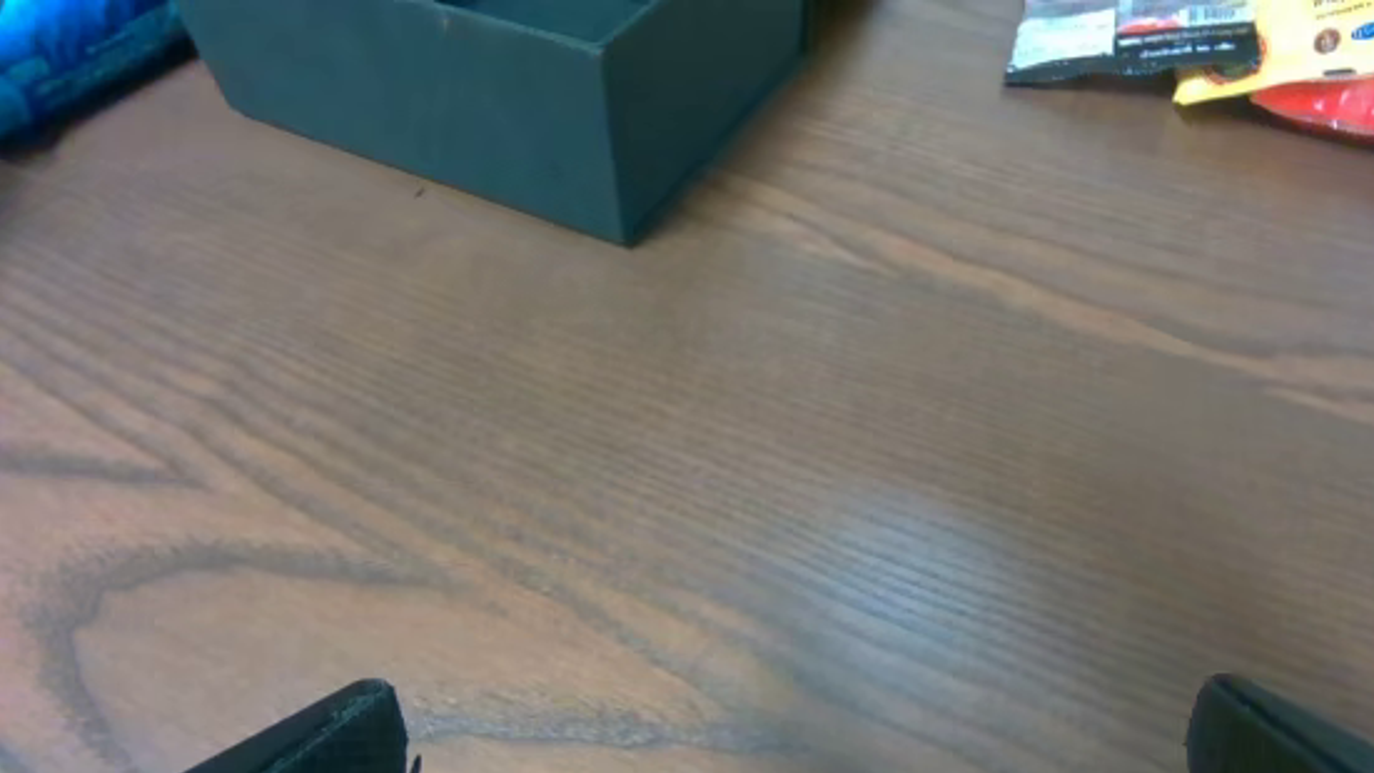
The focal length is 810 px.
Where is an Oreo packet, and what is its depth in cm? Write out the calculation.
Position in the image: (1118, 46)
Endpoints: (1016, 42), (1258, 42)
Size in the image = 1258 - 1016 = 242 px
Real size ≈ 11.1 cm
Distance from the camera = focal length · real size / size in the image = 810 · 11.1 / 242 = 37.2 cm
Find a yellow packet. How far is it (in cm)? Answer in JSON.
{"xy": [1332, 38], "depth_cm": 36.4}
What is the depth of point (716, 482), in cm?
25.0
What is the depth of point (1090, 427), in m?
0.272
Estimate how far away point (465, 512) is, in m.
0.239
